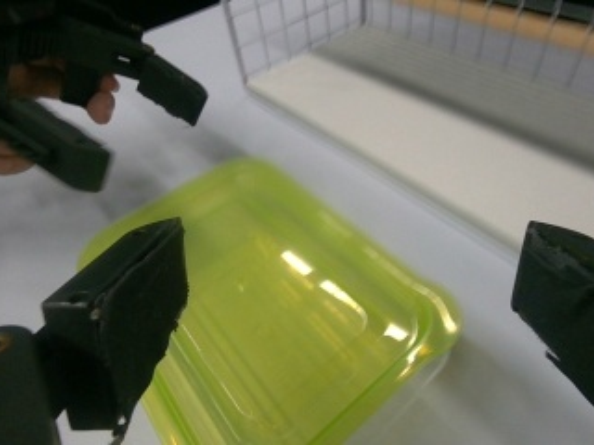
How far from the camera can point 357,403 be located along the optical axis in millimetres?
180

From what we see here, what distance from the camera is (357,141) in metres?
0.285

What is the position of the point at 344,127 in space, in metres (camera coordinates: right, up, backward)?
(0.035, 0.071, -0.300)

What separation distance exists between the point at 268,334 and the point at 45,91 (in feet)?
0.605

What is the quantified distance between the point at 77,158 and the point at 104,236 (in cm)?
12.2

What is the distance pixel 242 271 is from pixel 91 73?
0.138 metres

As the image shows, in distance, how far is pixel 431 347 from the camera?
0.192 m

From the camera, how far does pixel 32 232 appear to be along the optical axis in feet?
0.935

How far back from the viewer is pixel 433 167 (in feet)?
0.842

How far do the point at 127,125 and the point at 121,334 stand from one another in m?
0.342

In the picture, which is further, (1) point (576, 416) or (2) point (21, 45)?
(2) point (21, 45)

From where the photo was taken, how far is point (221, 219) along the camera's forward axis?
0.887ft

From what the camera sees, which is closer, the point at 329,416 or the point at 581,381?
the point at 581,381

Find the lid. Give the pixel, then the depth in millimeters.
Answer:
(288, 306), 217 millimeters

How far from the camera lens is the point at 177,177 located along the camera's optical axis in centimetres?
30.8

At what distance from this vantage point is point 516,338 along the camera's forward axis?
190 mm

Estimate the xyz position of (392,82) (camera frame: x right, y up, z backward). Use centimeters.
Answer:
(8.0, 11.6, -33.2)

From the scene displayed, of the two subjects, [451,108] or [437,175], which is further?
[451,108]
